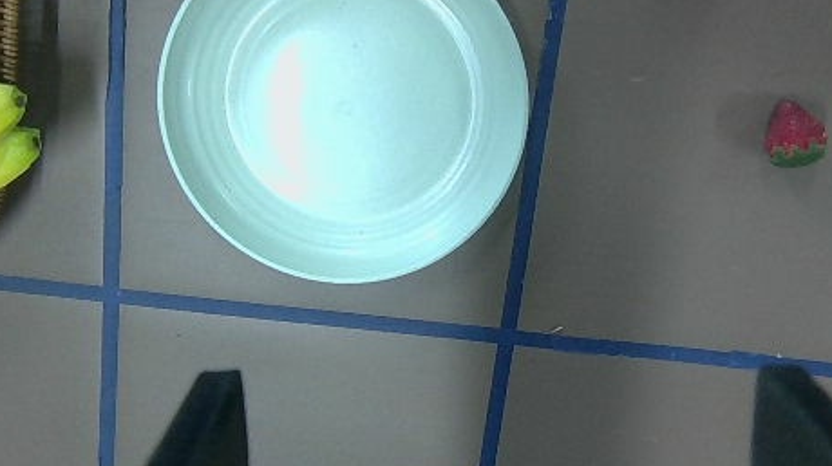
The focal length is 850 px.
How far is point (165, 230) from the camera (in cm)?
49.1
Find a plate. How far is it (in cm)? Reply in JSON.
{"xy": [342, 96], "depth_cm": 46.4}
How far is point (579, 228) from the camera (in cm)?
49.3
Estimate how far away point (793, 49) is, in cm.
46.6
